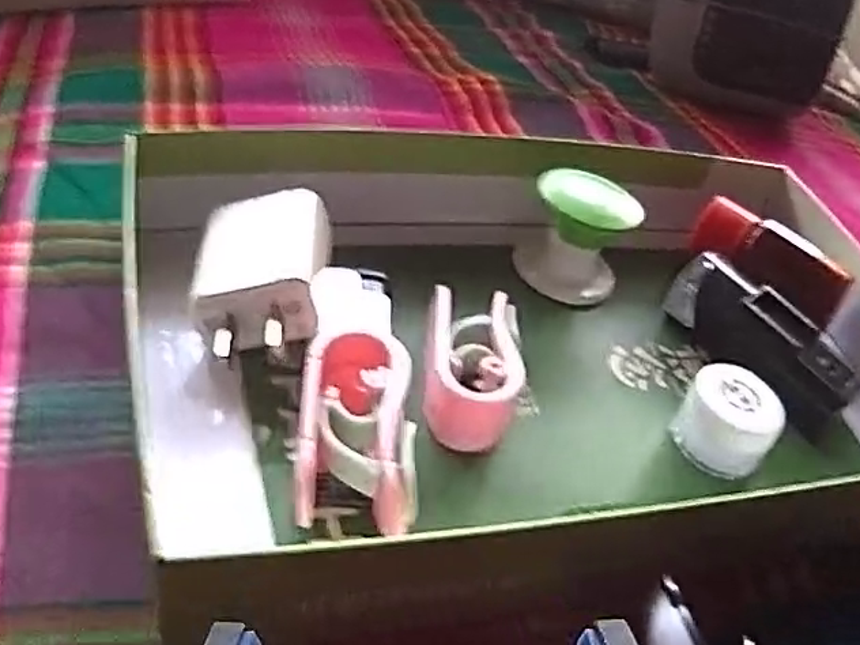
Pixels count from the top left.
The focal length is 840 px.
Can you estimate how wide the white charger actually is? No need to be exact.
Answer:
36 mm
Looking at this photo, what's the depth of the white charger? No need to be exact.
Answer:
208 mm
